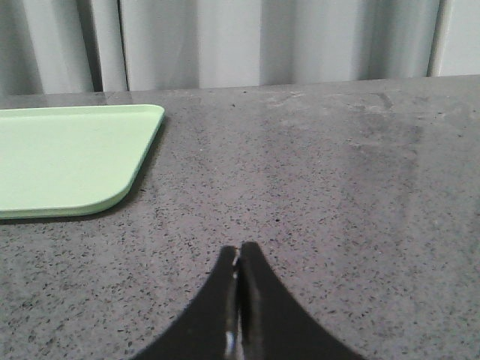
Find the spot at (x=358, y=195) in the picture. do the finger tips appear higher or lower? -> The finger tips are lower in the picture.
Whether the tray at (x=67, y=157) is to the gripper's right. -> no
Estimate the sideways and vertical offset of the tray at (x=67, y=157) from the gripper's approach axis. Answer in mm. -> The gripper should go 183 mm to the left and 52 mm down.
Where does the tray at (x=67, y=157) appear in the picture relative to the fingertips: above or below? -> The tray at (x=67, y=157) appears above the fingertips in the picture.
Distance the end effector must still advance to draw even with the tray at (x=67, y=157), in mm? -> Looks like 270 mm.
